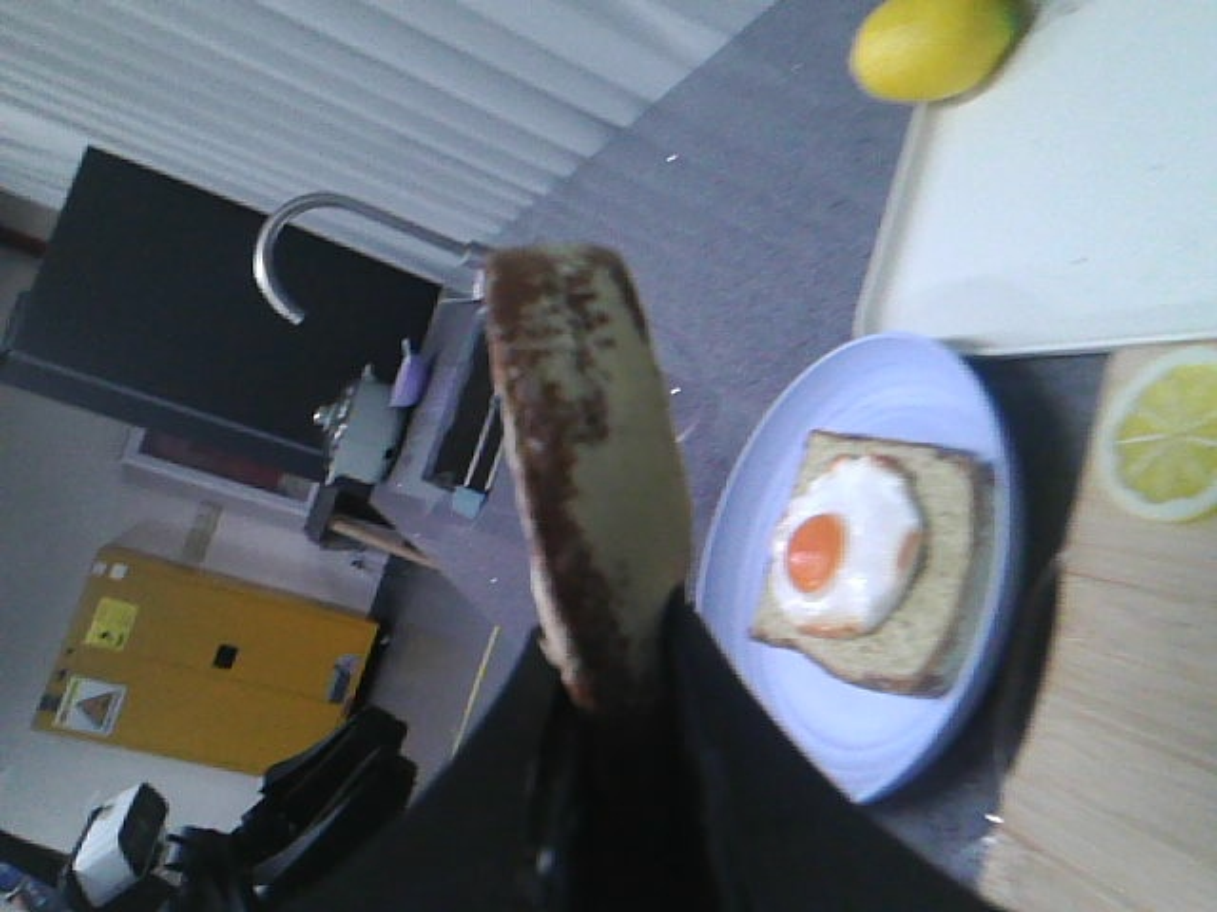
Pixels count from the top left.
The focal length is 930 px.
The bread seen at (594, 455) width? 1.8 cm
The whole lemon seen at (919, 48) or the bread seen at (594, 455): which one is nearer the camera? the bread
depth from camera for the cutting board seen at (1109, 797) 28.1 cm
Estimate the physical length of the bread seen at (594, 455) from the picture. 5.0 cm
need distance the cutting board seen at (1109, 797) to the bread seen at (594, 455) 26.3 cm
